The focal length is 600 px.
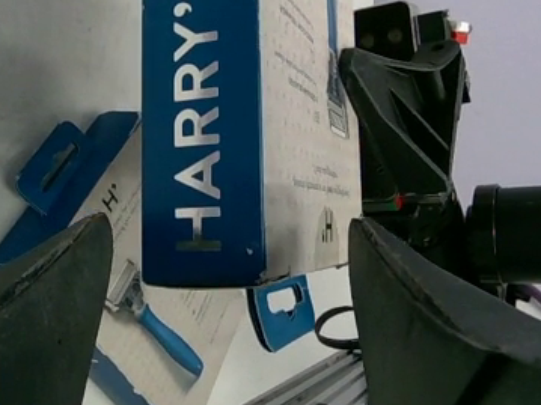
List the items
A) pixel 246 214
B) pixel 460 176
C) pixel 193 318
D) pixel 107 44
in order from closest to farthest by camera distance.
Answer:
pixel 246 214, pixel 107 44, pixel 193 318, pixel 460 176

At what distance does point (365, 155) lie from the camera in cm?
28.9

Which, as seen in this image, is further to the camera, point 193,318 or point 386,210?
point 193,318

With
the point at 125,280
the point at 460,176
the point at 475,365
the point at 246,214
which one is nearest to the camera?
the point at 475,365

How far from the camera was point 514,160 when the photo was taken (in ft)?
2.775

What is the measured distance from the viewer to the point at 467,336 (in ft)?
0.254

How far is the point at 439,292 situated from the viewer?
0.096m

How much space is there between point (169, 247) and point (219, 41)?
5.3 cm

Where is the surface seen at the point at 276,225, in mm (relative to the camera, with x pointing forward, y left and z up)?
(148, -1, -5)

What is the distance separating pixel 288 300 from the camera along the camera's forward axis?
210 mm

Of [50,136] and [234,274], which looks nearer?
[234,274]

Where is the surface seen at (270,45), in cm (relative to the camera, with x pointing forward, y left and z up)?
(14.9, 0.0, 4.0)

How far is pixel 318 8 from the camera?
0.199 m

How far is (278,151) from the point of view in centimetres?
15.1

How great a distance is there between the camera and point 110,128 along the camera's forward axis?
12.97 inches

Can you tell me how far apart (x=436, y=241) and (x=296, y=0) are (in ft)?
0.695

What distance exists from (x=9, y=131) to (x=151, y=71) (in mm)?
170

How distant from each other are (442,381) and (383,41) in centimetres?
31.5

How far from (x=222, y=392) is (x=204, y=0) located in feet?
1.351

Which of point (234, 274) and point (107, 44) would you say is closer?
point (234, 274)

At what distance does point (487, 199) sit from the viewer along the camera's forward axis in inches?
13.91

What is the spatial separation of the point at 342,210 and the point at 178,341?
0.650 ft

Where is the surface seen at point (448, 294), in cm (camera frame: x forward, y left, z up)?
(9.5, -2.8, -1.4)
